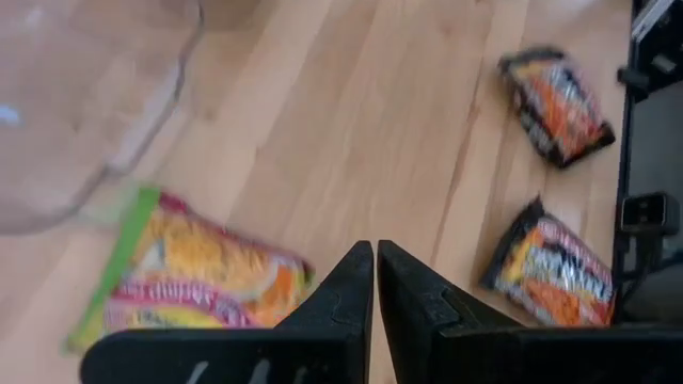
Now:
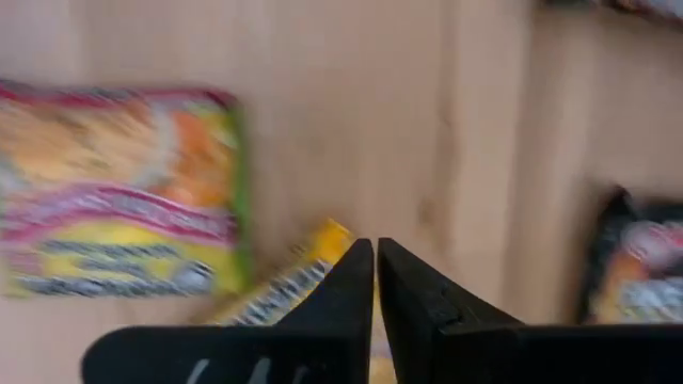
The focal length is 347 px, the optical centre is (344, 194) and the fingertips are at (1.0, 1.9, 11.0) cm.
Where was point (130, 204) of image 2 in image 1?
[225, 310]
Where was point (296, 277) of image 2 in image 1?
out of view
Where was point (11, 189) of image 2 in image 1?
[151, 266]
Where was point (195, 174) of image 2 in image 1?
[274, 305]
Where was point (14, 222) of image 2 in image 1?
[134, 289]
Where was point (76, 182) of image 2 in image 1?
[199, 281]
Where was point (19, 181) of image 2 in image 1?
[162, 266]
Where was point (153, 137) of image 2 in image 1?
[263, 273]
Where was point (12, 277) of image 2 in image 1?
[98, 329]
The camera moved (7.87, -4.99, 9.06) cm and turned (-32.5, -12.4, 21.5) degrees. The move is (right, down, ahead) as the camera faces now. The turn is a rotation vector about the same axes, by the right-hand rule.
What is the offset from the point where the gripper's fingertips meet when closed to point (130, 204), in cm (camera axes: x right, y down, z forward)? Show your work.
In image 1: (225, 310)
Lens distortion: small
With the camera's turn undone = (225, 310) rotated by (32.5, 12.4, -21.5) degrees = (318, 130)
Disparity in x = 318 − 130 = 188 px
Pixels from centre = 318 − 344 = -26 px
Depth = (focal length × move right − pixels from centre × move ahead) ÷ disparity = (347 × 7.87 − (-26) × 9.06) ÷ 188 = (2730.89 − (-235.56)) ÷ 188 = 2966.45 ÷ 188 = 15.8 cm
Right of the camera ≈ -9.9 cm
Down from the camera ≈ 0.5 cm
Offset = (right, down, depth) − fingertips = (-9.9, 0.5, 15.8) − (1.0, 1.9, 11.0) = (-10.9, -1.4, 4.8) cm
Between the fingers? no
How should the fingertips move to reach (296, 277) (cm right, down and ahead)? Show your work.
In image 1: out of view, so can't triangulate
Depth by eye ≈ 18.0 cm
Right of the camera = (x − centre x) × depth ÷ focal length = (296 − 344) × 18.0 ÷ 347 = -2.5 cm
Down from the camera = (y − centre y) × depth ÷ focal length = (277 − 194) × 18.0 ÷ 347 = 4.3 cm
Offset = (right, down, depth) − fingertips = (-2.5, 4.3, 18.0) − (1.0, 1.9, 11.0) = (-3.5, 2.4, 7.0) cm
Between the fingers? no
